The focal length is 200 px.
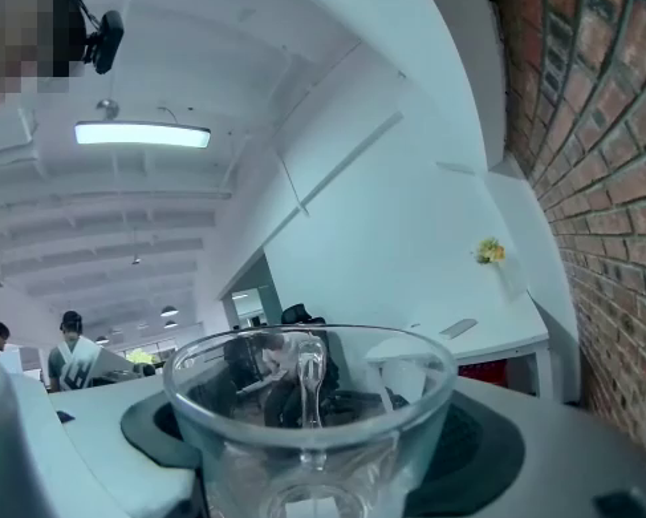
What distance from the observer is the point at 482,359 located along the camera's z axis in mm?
569

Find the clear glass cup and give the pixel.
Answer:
(308, 453)

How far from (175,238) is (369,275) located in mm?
4174

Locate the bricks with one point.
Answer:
(633, 162)

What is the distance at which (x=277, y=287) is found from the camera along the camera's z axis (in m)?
2.48

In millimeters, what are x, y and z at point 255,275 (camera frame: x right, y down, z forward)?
(-1274, 312, 3637)

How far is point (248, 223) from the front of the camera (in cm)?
273.5

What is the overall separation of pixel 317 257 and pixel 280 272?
69.1 cm

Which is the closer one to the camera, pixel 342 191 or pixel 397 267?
pixel 397 267

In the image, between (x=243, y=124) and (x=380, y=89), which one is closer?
(x=380, y=89)

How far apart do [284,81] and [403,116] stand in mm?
1366

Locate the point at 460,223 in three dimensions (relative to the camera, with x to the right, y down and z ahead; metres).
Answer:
(0.828, -0.213, 1.070)

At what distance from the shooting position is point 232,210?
3075 millimetres

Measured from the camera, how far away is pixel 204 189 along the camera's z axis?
2627mm

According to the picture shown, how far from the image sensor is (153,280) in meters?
4.04

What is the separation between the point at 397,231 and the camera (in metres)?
1.37

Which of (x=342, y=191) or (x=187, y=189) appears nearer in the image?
(x=342, y=191)

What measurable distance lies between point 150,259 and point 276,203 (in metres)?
3.77

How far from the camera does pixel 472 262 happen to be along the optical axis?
1041mm
